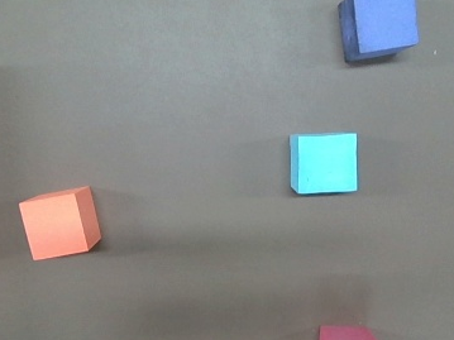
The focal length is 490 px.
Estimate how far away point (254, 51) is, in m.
0.530
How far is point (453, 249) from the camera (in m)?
0.588
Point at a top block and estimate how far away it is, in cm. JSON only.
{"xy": [377, 15], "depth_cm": 46.7}
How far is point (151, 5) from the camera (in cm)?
51.8
